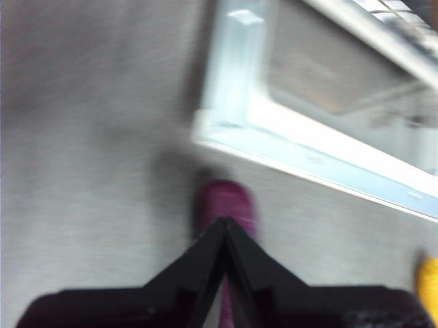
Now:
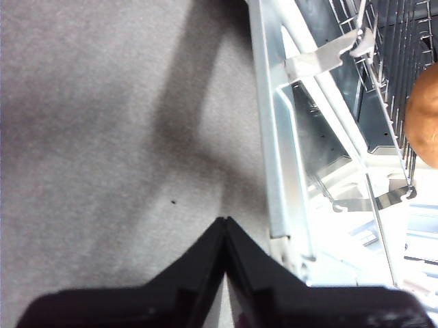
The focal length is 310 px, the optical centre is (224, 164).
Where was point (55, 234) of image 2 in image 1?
[158, 132]
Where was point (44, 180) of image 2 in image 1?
[148, 97]
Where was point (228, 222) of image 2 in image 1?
on the gripper
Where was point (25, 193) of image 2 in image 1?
[138, 104]
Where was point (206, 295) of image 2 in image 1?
on the gripper
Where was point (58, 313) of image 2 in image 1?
on the gripper
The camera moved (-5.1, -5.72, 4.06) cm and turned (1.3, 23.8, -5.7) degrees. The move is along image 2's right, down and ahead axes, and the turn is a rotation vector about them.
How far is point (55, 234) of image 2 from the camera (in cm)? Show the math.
Same point in image 1: (158, 132)
Lens distortion: small
Corrected for the turn = (158, 132) rotated by (-1.3, -23.8, 5.7) degrees = (5, 118)
Shift in y = 118 - 234 = -116 px
Pixels from centre = 118 - 164 = -46 px
Depth = (focal length · move down - pixels from centre · move ahead) / shift = (310 · (-5.72) - (-46) · 4.06) / (-116) = (-1773.2 - (-186.76)) / (-116) = -1586.44 / (-116) = 13.7 cm
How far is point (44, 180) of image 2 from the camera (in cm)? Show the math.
Same point in image 1: (148, 97)
Lens distortion: small
Corrected for the turn = (148, 97) rotated by (-1.3, -23.8, 5.7) degrees = (-4, 75)
Shift in y = 75 - 180 = -105 px
Pixels from centre = 75 - 164 = -89 px
Depth = (focal length · move down - pixels from centre · move ahead) / shift = (310 · (-5.72) - (-89) · 4.06) / (-105) = (-1773.2 - (-361.34)) / (-105) = -1411.86 / (-105) = 13.4 cm
